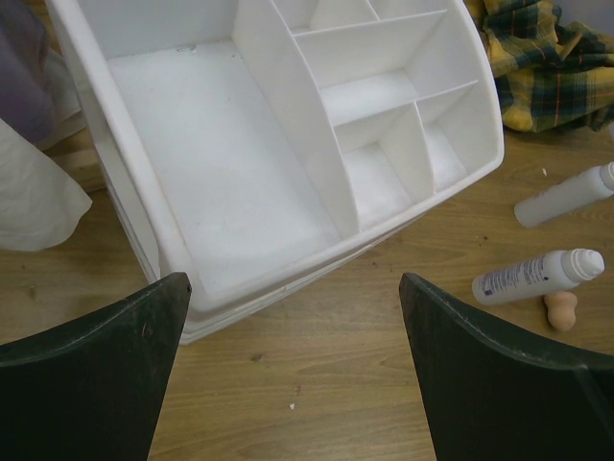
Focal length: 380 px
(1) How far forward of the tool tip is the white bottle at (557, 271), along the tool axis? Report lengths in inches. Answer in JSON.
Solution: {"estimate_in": 5.6}
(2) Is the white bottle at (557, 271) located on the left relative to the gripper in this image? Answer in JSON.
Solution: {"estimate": false}
